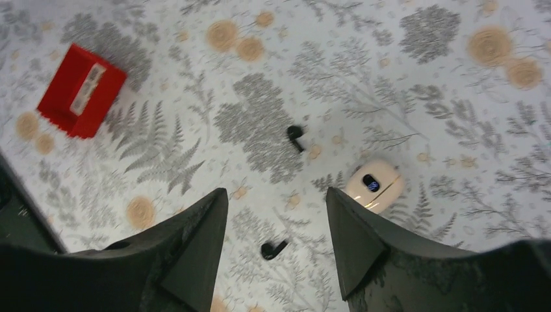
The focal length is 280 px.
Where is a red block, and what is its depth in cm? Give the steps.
Pixel: (86, 82)
Opposite edges: (61, 129), (100, 58)
Span in the image = sqrt((100 - 61)^2 + (129 - 58)^2) = 81 px
Actual span ≈ 10.1 cm
Distance from the camera = focal length * actual span / span in the image = 280 * 10.1 / 81 = 34.9 cm
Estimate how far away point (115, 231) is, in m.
0.351
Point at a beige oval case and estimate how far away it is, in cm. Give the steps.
Pixel: (377, 199)
Opposite edges: (359, 169), (392, 202)
Span in the image = sqrt((392 - 359)^2 + (202 - 169)^2) = 47 px
Actual span ≈ 4.3 cm
Distance from the camera = focal length * actual span / span in the image = 280 * 4.3 / 47 = 25.6 cm
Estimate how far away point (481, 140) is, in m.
0.276
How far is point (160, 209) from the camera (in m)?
0.341
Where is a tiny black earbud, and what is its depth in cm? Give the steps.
Pixel: (295, 132)
Opposite edges: (295, 125), (295, 147)
Span in the image = 147 - 125 = 22 px
Actual span ≈ 2.3 cm
Distance from the camera = focal length * actual span / span in the image = 280 * 2.3 / 22 = 29.3 cm
